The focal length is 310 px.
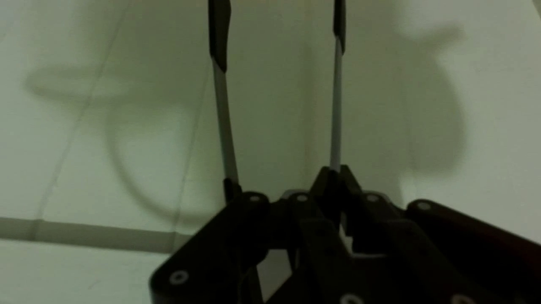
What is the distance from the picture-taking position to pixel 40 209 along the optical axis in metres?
0.20

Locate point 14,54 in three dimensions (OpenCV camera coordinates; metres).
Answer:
(-0.204, -0.079, 0.246)

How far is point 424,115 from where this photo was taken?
0.25 m

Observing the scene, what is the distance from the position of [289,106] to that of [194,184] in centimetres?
9.7

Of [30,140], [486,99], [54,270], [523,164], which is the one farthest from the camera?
[486,99]

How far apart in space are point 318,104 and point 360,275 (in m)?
0.19

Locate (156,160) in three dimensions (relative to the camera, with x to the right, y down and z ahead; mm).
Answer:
(-82, 5, 219)

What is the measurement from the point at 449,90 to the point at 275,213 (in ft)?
0.75

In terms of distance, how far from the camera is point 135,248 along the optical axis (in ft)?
0.63

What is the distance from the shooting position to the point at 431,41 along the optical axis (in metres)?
0.29

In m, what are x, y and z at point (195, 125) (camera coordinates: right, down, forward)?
(-0.059, -0.021, 0.235)

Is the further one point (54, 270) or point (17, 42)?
point (17, 42)

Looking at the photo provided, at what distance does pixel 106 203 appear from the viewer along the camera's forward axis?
20.2 cm

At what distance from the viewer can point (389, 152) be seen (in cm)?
23.6

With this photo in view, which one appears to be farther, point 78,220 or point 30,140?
point 30,140

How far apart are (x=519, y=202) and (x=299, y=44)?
0.698 feet

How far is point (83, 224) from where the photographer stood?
194 mm

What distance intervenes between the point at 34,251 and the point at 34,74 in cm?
14.5

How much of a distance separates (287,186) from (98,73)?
17.4cm

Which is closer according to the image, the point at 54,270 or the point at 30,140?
the point at 54,270

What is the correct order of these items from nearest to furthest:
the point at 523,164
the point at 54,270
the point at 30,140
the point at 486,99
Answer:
the point at 54,270 < the point at 30,140 < the point at 523,164 < the point at 486,99

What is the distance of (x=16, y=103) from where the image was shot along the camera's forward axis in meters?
0.23

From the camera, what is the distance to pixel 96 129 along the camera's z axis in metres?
0.22
